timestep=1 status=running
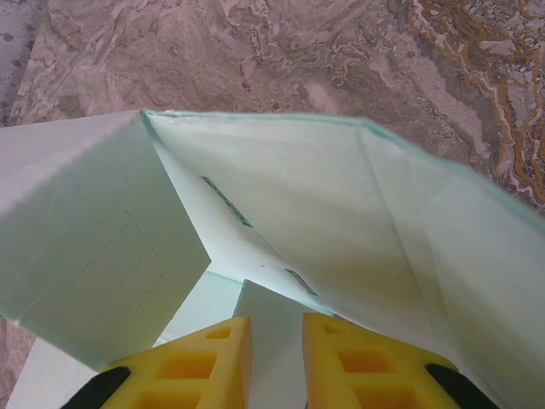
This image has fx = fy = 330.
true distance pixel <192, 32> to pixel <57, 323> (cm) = 28.2
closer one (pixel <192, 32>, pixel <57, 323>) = pixel <57, 323>
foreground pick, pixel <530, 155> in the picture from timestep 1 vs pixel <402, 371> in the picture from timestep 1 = pixel <402, 371> in the picture from timestep 1
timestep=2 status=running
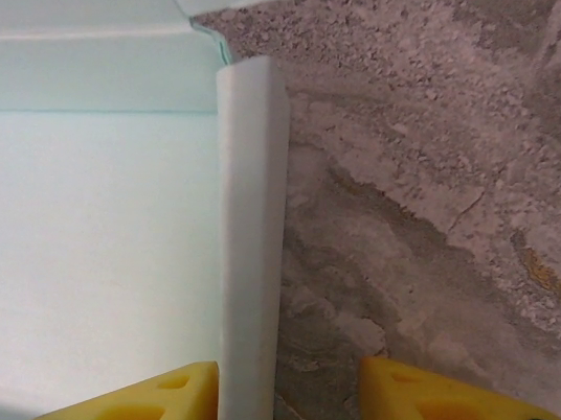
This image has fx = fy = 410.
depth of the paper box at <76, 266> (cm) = 11.2
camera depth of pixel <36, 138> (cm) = 11.4
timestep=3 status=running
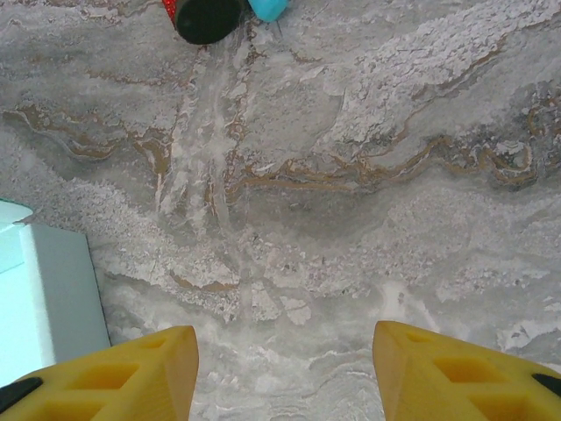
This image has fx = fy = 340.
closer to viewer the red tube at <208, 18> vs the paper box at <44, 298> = paper box
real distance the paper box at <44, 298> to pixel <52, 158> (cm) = 10.4
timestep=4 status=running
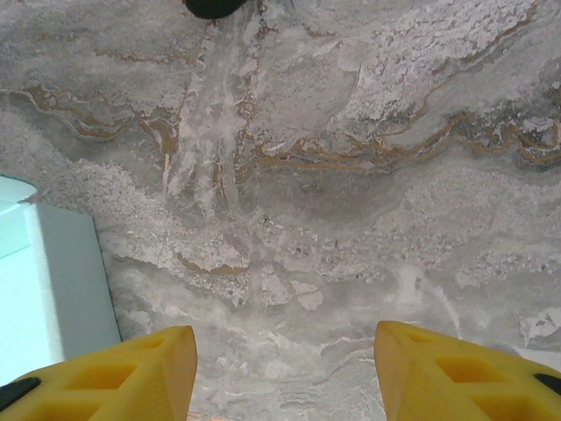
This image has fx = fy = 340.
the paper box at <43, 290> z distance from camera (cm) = 14.9
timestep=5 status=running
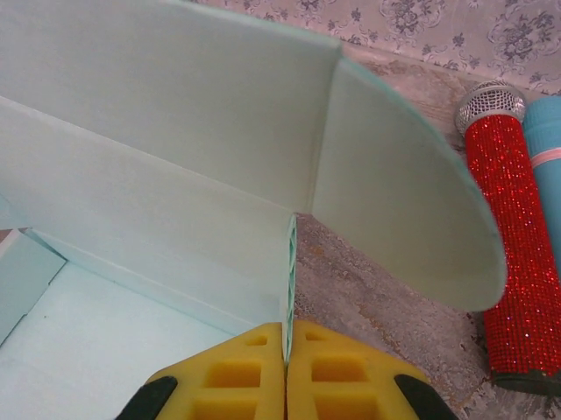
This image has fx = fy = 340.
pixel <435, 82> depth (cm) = 34.6
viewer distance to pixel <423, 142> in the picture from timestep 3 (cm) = 17.0
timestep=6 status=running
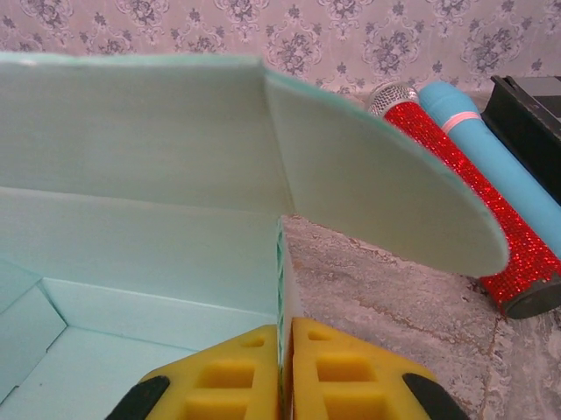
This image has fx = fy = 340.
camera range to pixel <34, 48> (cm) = 43.2
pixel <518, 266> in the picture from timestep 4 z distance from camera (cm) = 14.5
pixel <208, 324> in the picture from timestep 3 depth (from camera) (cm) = 17.8
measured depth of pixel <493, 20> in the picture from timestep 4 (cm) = 16.1
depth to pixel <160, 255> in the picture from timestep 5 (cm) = 14.3
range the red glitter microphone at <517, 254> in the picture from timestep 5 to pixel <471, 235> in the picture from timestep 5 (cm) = 16.9
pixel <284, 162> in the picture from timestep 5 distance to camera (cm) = 7.0
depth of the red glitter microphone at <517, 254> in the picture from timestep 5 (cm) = 19.7
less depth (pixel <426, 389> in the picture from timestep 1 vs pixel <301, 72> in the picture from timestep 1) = pixel <426, 389> in the picture from timestep 1
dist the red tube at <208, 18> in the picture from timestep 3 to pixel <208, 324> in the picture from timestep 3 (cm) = 16.5
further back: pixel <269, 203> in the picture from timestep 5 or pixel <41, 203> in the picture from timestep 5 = pixel <41, 203> in the picture from timestep 5
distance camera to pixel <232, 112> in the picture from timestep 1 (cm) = 25.2
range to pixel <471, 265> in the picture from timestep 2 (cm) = 8.7
